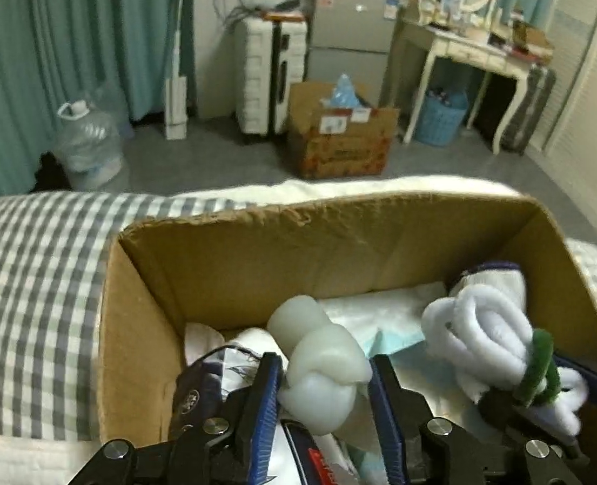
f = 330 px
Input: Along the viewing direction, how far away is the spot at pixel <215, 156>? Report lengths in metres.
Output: The camera is 1.565 metres from the spot at pixel <215, 156>.
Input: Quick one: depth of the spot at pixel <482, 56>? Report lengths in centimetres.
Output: The depth is 139.1 centimetres.
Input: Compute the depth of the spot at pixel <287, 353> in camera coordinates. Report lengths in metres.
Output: Estimated at 0.124 metres.
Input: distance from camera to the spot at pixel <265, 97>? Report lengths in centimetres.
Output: 145.2 centimetres from the camera.
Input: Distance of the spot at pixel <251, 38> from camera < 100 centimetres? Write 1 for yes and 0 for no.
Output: 0
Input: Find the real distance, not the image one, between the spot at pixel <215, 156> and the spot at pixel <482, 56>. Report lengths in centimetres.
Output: Looks like 150.2 centimetres.
